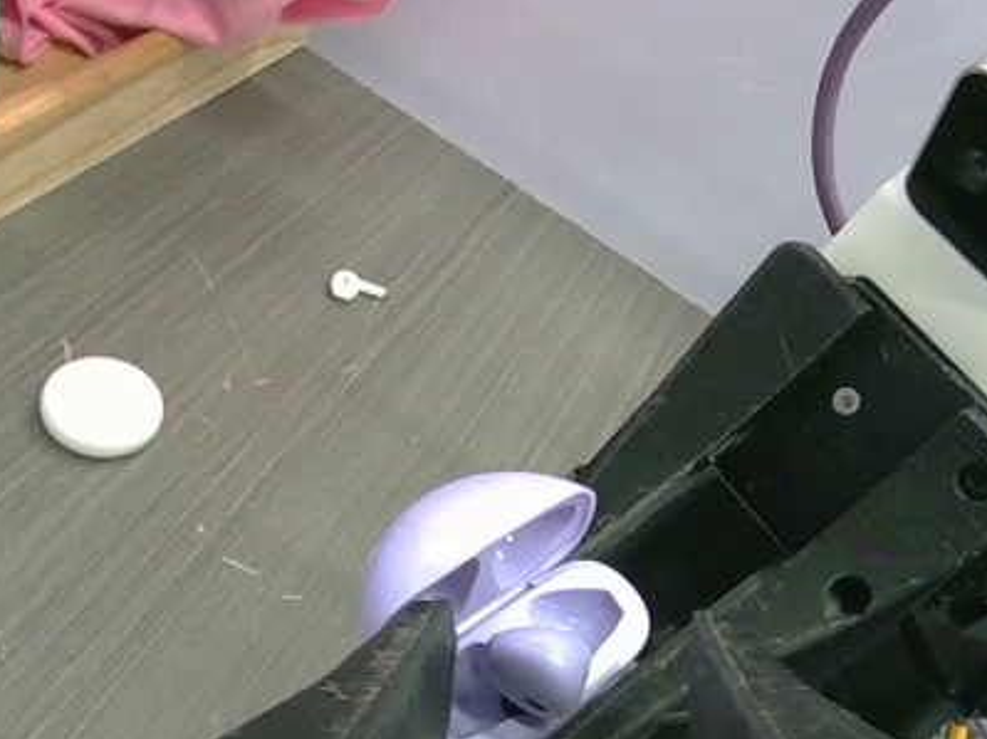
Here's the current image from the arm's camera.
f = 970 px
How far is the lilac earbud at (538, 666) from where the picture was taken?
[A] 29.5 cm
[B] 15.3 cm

[B] 15.3 cm

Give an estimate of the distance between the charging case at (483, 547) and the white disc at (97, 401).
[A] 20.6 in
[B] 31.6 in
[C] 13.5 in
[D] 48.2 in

[C] 13.5 in

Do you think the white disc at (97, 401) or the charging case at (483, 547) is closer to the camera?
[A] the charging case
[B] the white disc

[A] the charging case

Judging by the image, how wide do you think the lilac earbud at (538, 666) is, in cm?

1.6 cm

